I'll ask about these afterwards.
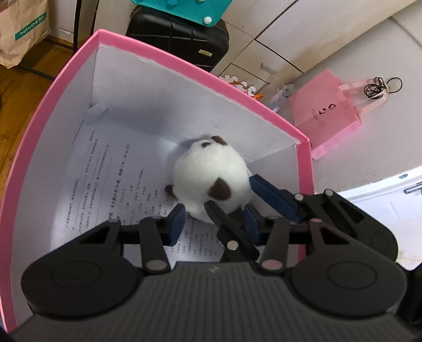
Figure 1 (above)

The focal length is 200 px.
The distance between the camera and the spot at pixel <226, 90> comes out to 138 millimeters.
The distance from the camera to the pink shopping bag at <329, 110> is 649 millimeters.
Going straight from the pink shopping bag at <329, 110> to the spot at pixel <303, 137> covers 622 millimeters.
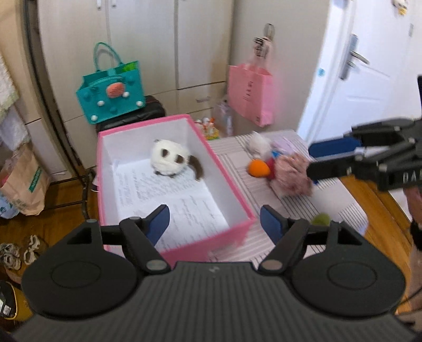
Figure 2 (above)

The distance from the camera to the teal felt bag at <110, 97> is 737 millimeters.
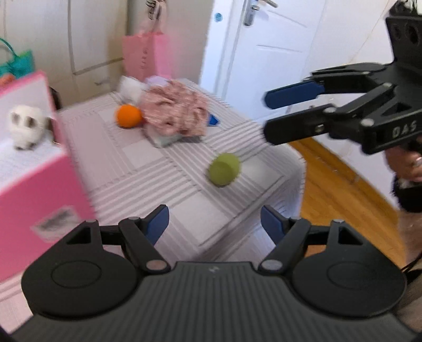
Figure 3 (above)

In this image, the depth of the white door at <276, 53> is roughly 902 millimeters.
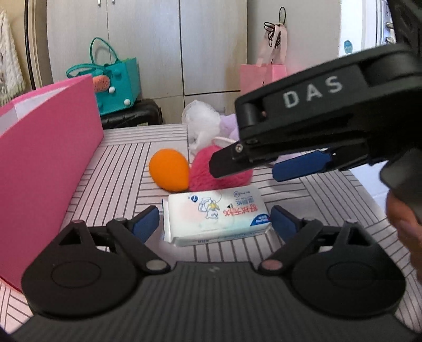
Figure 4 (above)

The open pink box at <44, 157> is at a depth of 133 millimeters.
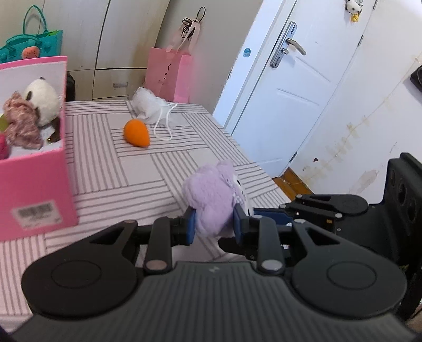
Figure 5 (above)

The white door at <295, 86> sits 896 millimeters from the camera.
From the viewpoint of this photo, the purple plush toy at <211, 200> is 140 millimeters away.
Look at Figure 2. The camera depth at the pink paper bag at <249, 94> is 951 millimeters.
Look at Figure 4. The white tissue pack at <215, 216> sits 147 millimeters from the camera.
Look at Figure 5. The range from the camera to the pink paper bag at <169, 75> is 793 millimeters.
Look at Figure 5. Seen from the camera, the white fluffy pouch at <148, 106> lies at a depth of 351 millimeters.
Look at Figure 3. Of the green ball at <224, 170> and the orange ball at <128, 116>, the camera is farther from the orange ball.
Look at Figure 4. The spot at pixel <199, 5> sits 729 millimeters from the camera.
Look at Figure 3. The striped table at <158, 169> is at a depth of 275 millimeters.
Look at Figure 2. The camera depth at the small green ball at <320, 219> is 340 millimeters.
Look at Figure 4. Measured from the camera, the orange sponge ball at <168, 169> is 181 millimeters away.
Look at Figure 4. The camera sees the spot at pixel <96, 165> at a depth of 235 millimeters.
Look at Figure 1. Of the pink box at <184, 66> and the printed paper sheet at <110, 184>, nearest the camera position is the pink box.
